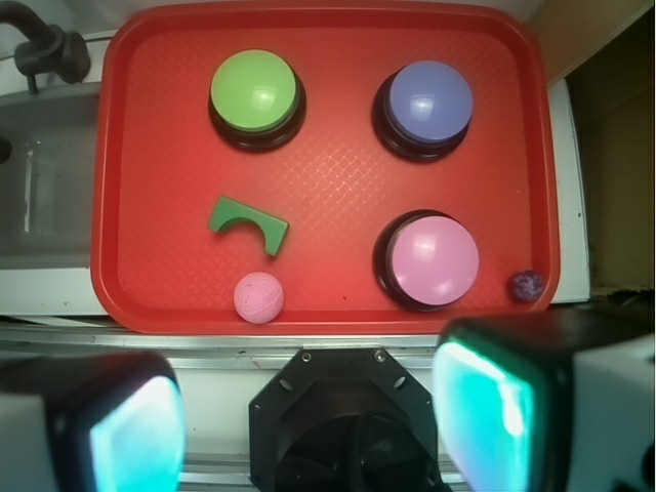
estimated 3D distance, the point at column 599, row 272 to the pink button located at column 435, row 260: 168 mm.
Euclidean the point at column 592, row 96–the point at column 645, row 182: 95 mm.
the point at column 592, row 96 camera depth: 282 mm.
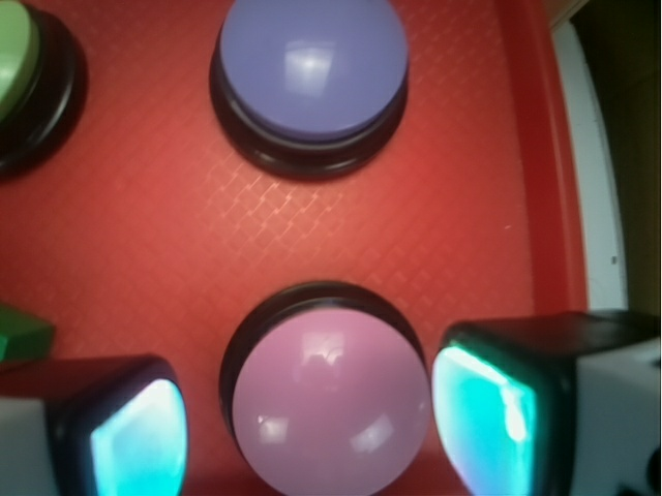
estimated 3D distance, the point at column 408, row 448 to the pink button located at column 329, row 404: 33 mm.
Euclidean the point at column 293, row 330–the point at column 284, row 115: 75 mm.
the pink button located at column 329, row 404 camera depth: 112 mm.
